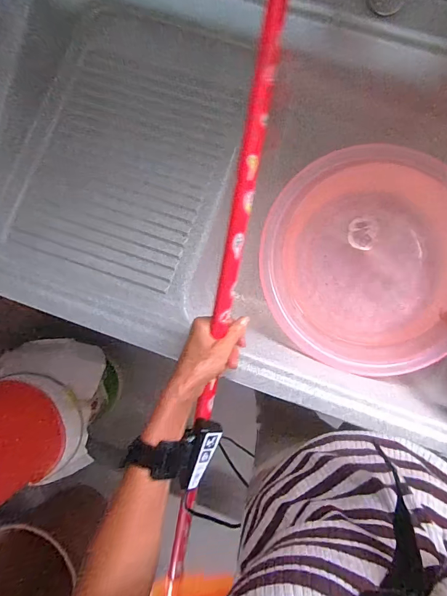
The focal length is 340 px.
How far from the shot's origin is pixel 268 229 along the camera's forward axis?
0.529 m

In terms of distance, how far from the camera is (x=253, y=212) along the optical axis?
635 mm

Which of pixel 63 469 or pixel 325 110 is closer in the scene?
pixel 325 110

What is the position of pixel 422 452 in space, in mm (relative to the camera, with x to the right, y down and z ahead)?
(239, 182, 388)

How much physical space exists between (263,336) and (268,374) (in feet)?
0.344

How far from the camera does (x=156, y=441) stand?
15.03 inches

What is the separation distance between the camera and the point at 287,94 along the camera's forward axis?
1.755 feet

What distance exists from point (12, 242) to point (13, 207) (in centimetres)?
5.6

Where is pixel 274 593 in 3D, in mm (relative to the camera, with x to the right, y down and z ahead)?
(34, 173, 219)

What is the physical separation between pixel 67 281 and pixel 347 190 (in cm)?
47.4

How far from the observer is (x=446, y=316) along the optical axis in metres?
0.481

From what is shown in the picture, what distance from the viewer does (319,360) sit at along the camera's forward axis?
1.744 feet

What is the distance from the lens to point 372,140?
0.566 metres

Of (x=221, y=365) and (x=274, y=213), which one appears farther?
(x=274, y=213)

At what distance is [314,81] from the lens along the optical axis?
1.704 feet

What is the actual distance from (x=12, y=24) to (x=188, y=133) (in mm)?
284

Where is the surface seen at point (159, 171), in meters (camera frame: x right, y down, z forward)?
(-0.094, -0.207, 0.562)

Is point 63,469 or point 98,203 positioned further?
point 63,469

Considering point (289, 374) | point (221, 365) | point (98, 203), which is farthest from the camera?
point (98, 203)

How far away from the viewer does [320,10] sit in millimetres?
402

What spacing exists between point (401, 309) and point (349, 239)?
0.155 meters

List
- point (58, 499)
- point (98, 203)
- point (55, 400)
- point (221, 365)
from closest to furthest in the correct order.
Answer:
point (221, 365), point (98, 203), point (55, 400), point (58, 499)

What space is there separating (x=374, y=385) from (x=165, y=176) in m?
0.459
